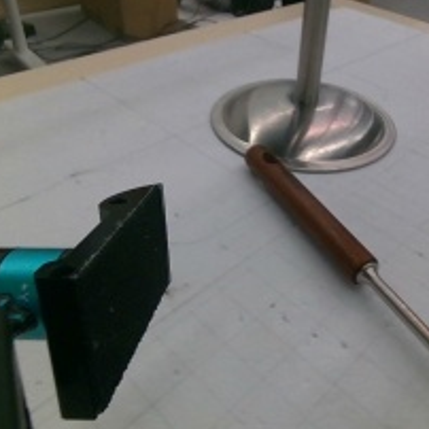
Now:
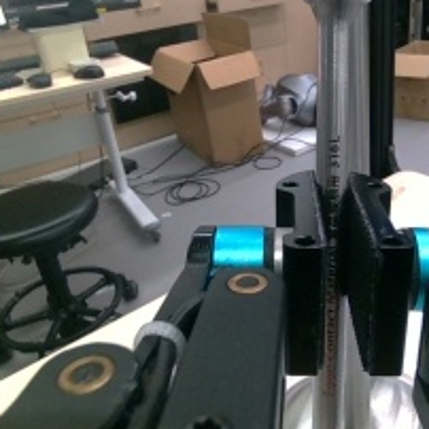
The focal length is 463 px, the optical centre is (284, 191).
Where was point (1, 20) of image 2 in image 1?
out of view
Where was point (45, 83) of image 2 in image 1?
out of view
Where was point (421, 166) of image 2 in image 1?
hidden
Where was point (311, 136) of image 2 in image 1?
[227, 22]
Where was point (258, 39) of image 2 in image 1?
out of view
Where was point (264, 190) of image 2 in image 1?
hidden
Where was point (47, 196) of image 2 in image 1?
out of view
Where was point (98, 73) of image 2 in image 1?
out of view
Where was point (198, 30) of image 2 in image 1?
out of view
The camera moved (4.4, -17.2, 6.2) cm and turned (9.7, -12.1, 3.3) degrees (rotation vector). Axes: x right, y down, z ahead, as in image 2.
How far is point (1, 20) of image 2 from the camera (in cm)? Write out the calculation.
In image 1: out of view, so can't triangulate
Estimated depth ≈ 144.9 cm
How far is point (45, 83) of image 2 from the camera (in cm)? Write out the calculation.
In image 1: out of view, so can't triangulate
Estimated depth ≈ 135.0 cm
